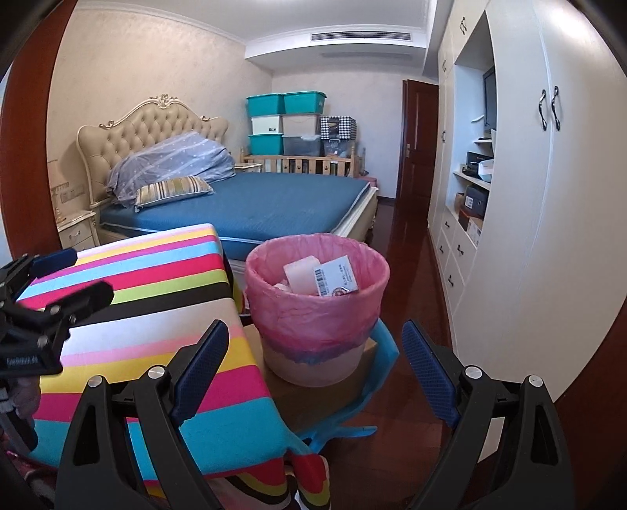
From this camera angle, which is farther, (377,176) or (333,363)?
(377,176)

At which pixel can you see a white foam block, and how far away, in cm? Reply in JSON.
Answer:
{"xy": [302, 275], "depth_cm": 40.8}

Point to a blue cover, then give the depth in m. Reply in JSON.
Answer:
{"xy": [274, 204], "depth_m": 1.269}

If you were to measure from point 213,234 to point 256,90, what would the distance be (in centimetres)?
399.5

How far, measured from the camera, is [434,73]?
2562 millimetres

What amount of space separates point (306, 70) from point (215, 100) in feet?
6.096

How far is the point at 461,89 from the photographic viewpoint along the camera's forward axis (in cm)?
132.5

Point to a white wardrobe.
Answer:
(549, 196)

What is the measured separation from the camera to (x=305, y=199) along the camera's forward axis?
137.0cm

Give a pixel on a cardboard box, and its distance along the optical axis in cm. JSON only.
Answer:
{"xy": [314, 396], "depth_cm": 43.9}

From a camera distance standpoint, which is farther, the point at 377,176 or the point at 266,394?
the point at 377,176

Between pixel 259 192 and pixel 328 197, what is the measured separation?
1.547 feet

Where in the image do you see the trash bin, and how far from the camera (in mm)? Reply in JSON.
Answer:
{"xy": [318, 310], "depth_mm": 294}

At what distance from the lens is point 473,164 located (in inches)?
57.29

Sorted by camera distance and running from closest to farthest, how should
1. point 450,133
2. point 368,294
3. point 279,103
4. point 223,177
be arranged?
point 368,294 < point 450,133 < point 223,177 < point 279,103

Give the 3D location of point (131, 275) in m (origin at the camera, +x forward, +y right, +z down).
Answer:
(0.365, -0.355, 0.030)

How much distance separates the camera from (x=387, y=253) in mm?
2203

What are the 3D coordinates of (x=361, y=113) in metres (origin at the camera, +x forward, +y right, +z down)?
(3.421, 0.746, -2.404)

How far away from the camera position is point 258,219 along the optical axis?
1.041 meters

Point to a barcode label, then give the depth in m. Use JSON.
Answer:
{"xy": [335, 275], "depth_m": 0.311}

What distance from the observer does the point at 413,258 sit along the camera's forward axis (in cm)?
212.3

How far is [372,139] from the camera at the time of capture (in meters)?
3.568

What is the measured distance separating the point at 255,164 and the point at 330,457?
140.50 inches
